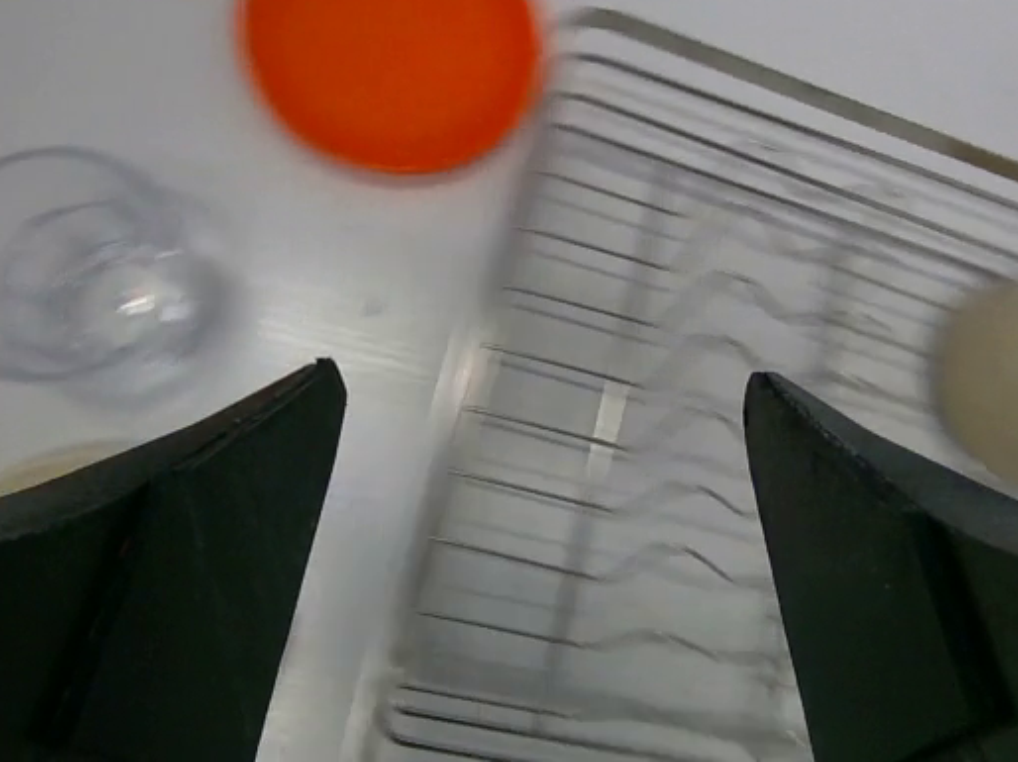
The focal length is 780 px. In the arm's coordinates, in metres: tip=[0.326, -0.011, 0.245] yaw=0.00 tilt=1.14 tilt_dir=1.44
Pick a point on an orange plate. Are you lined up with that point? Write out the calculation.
Orange plate: pixel (387, 20)
Where the gripper would land, going straight down: (432, 441)
Gap right in the picture ~ -0.036 m
Gap up in the picture ~ 0.213 m
Picture right, in the arm's axes = (cos(yaw), sin(yaw)) = (cos(0.00), sin(0.00)) = (1.000, 0.000)
Picture up, in the arm's axes = (-sin(yaw), cos(yaw)) = (0.000, 1.000)
Move = gap right * picture right + gap up * picture up = -0.036 * (1.000, 0.000) + 0.213 * (0.000, 1.000) = (-0.036, 0.213) m
Goal = tip + move = (0.326, -0.011) + (-0.036, 0.213) = (0.290, 0.202) m
Distance to move = sqrt((-0.036)**2 + 0.213**2) = 0.216 m
Lined up (within 0.02 m)? 0.216 >= 0.02, so no
